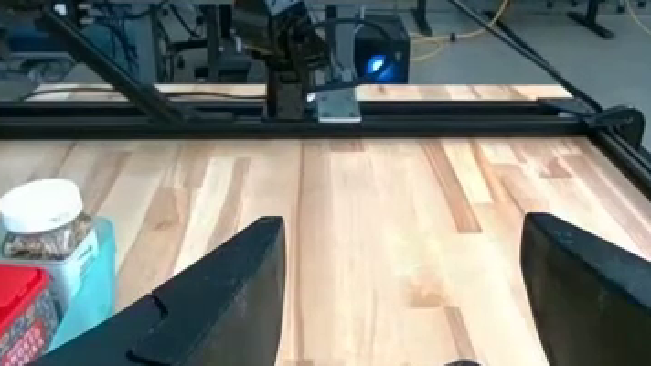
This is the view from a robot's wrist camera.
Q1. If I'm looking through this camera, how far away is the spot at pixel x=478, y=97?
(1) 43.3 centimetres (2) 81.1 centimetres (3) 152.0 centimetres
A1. (2)

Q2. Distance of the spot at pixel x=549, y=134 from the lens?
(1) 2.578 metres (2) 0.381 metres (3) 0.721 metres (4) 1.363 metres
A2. (3)

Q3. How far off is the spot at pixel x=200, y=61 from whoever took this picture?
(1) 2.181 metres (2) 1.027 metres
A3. (1)

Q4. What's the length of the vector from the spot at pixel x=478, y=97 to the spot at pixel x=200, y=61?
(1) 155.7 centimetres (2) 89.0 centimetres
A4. (1)

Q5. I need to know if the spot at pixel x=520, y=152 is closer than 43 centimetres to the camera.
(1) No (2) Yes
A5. (1)

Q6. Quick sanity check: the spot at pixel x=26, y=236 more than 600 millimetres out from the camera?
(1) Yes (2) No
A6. (2)

